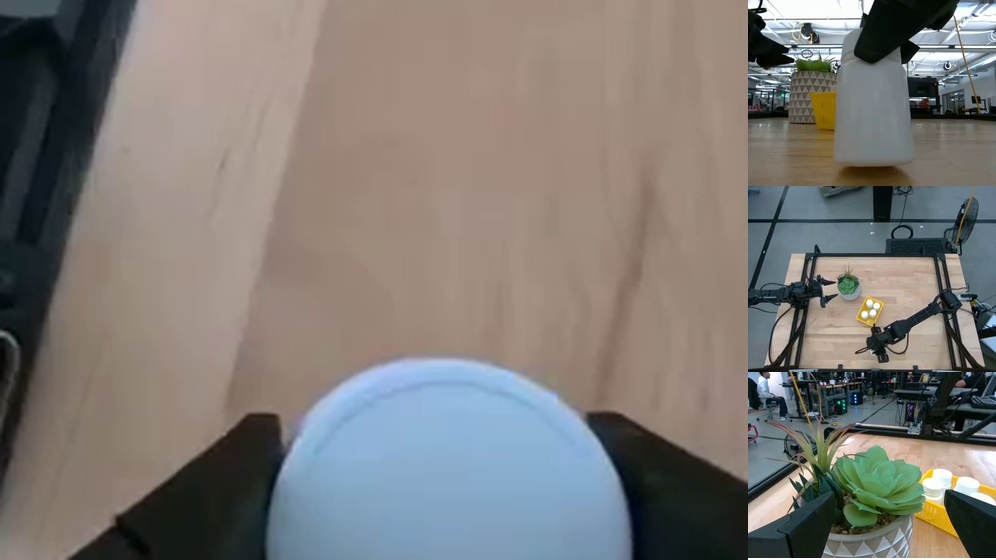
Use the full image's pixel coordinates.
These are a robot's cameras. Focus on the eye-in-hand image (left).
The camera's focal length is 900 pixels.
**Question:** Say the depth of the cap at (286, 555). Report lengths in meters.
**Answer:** 0.087 m

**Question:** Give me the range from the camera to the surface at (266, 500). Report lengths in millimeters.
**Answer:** 86 mm

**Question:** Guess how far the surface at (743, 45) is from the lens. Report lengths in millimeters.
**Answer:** 149 mm

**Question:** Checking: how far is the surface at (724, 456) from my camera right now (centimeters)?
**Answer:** 13.9 cm

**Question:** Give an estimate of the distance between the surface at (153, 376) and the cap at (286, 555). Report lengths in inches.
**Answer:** 3.2 in

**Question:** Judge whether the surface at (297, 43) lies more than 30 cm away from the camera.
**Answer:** no

